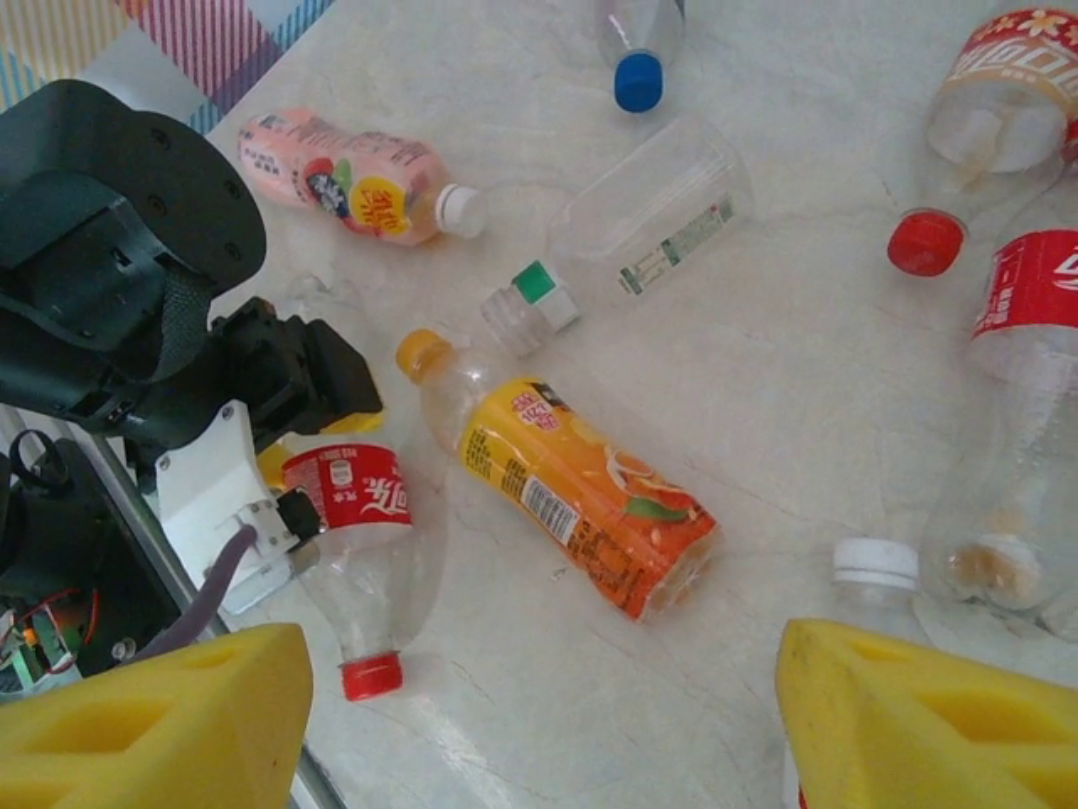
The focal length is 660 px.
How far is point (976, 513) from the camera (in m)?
0.300
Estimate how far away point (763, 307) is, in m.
0.368
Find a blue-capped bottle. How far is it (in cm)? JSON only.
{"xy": [642, 32], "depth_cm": 41.3}
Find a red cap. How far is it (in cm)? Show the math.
Location: (927, 240)
Endpoints: (896, 227), (956, 257)
Size in pixels = √((956 - 896)² + (257 - 227)²) = 67 px
True size ≈ 3.0 cm
Depth = focal length × true size / size in pixels = 660 × 3.0 / 67 = 29.6 cm
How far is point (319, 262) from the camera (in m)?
0.491
